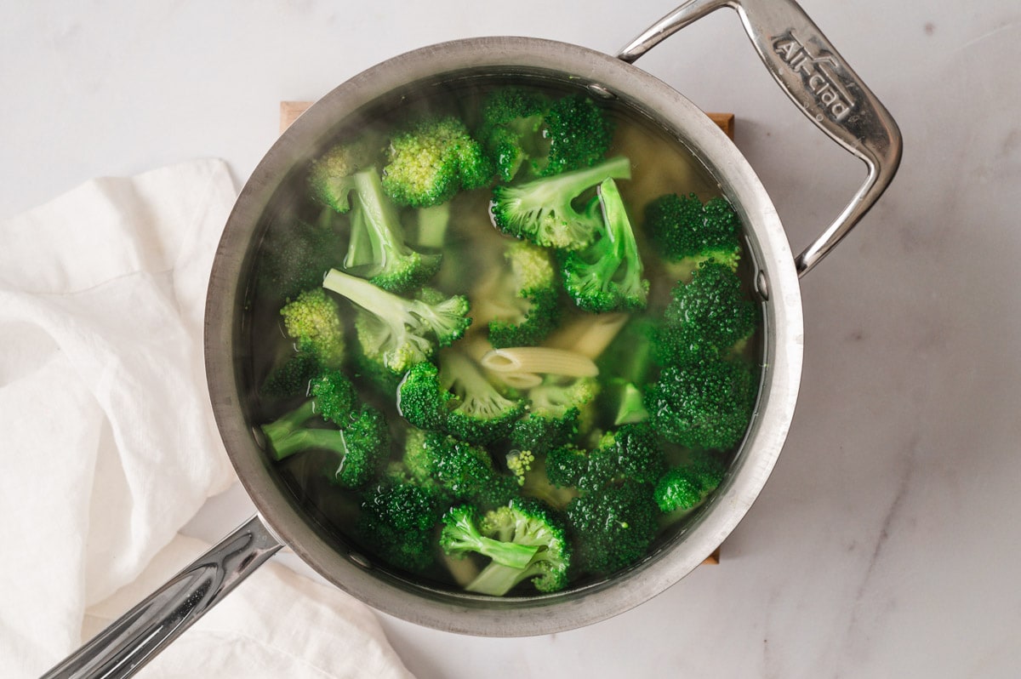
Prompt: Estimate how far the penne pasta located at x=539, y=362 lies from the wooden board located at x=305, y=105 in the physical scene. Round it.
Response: around 17 cm

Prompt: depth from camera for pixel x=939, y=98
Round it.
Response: around 56 cm

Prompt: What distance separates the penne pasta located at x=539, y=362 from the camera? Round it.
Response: around 51 cm

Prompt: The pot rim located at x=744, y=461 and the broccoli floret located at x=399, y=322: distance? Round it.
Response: around 16 cm

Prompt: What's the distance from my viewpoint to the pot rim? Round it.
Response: around 50 cm

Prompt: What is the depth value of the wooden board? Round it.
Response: around 55 cm

